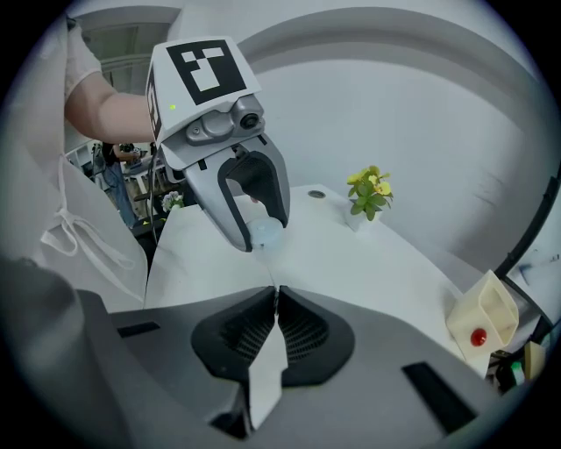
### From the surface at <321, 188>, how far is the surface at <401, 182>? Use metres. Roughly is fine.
approximately 0.36 m

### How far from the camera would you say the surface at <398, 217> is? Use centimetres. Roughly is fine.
approximately 51 cm

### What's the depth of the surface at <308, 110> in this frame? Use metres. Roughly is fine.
approximately 0.52 m

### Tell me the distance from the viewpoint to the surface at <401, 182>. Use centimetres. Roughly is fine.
approximately 44 cm

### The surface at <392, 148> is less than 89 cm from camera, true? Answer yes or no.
yes

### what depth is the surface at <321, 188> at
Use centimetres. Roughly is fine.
approximately 54 cm

